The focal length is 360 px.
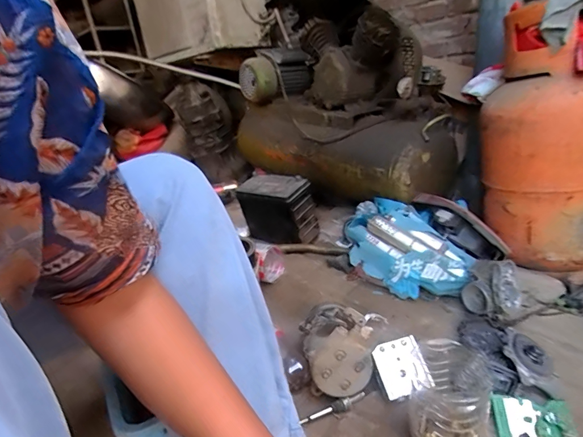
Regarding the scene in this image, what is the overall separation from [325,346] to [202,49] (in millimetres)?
1731

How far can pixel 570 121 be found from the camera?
71.2 cm

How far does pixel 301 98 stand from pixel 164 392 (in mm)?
1399

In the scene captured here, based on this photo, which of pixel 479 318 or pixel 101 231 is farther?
pixel 479 318

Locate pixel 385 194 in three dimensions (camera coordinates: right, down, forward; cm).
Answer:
(29.1, -7.4, 109.3)

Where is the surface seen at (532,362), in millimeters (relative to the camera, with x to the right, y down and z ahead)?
(407, 243, 589)

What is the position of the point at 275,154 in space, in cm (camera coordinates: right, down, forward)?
(-6.4, -26.4, 148.6)

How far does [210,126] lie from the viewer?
1802 mm

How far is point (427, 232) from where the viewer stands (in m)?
0.914

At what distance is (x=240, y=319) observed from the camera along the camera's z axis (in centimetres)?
44.6

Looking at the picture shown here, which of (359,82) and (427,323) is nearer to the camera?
(427,323)

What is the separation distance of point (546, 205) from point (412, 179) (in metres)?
0.337

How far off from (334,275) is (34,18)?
90.4 centimetres

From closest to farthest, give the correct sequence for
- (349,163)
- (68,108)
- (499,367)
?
(68,108)
(499,367)
(349,163)

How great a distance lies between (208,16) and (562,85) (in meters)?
1.544

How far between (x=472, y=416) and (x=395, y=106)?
95.3 cm

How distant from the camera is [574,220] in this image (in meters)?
0.765

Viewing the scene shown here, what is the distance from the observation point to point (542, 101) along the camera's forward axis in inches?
29.03

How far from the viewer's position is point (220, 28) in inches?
67.91

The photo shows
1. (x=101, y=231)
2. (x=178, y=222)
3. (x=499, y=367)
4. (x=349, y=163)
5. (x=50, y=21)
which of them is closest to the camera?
(x=50, y=21)

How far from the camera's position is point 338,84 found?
3.992 ft

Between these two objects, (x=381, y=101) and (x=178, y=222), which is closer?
(x=178, y=222)

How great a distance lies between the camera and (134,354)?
0.322 meters
